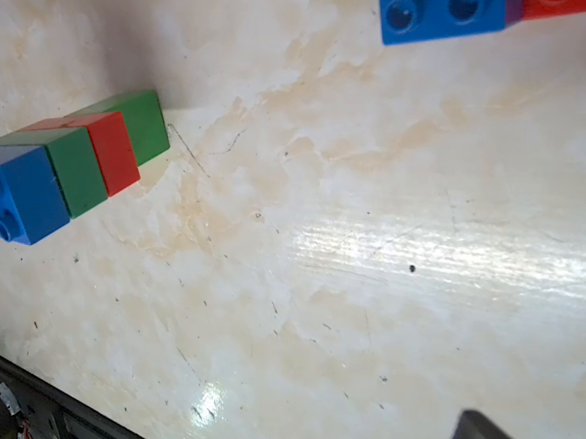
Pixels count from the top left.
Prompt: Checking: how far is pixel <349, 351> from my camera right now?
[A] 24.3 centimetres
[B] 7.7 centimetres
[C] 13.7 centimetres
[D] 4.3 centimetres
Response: [A] 24.3 centimetres

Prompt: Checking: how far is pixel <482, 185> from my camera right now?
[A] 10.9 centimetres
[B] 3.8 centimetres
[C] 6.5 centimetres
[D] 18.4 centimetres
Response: [D] 18.4 centimetres

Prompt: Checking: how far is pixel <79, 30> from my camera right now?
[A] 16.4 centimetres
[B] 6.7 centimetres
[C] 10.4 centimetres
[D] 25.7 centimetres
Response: [D] 25.7 centimetres

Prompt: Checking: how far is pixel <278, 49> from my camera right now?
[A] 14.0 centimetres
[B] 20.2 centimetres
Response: [B] 20.2 centimetres

